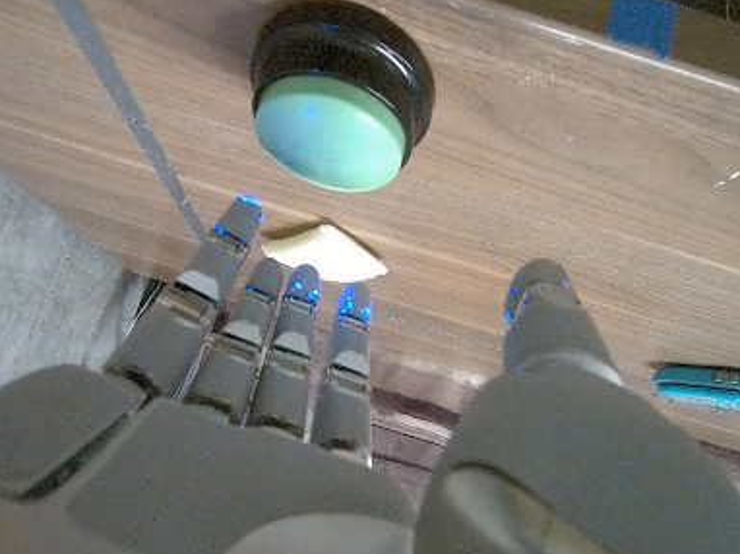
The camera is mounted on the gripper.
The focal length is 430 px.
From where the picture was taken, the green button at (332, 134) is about 18.5 cm away.
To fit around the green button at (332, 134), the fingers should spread 6.5 cm.
